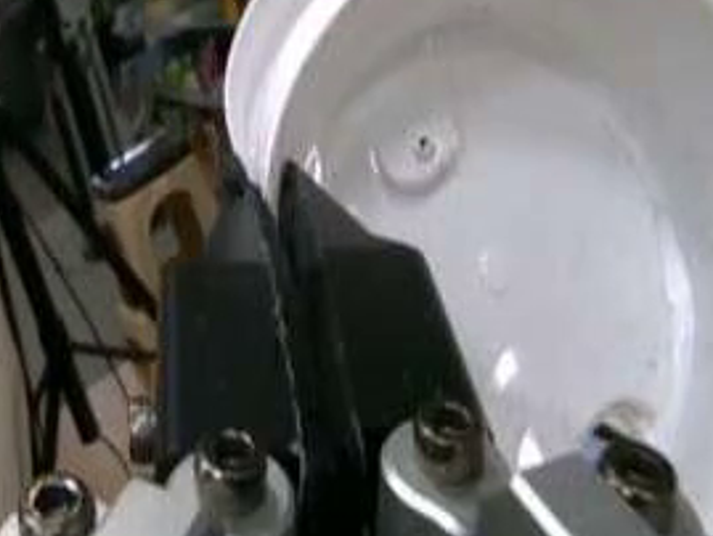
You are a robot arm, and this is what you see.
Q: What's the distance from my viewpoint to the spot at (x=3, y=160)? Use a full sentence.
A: The z-distance from the camera to the spot at (x=3, y=160) is 113 centimeters.
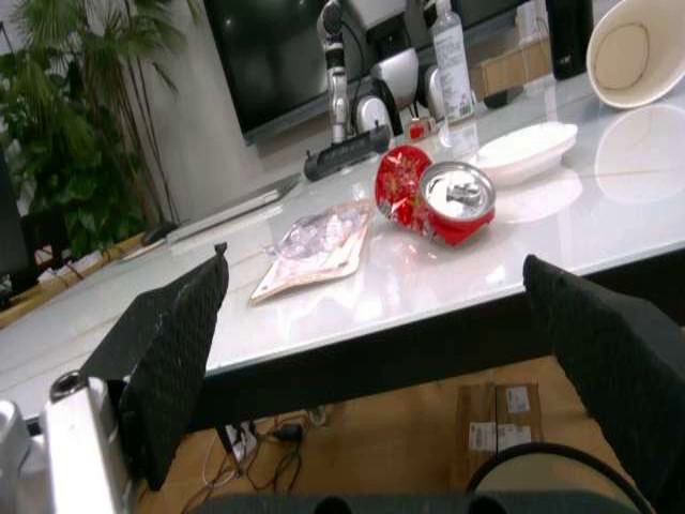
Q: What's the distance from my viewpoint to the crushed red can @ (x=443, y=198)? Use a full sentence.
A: The z-distance from the camera to the crushed red can @ (x=443, y=198) is 25 centimeters.
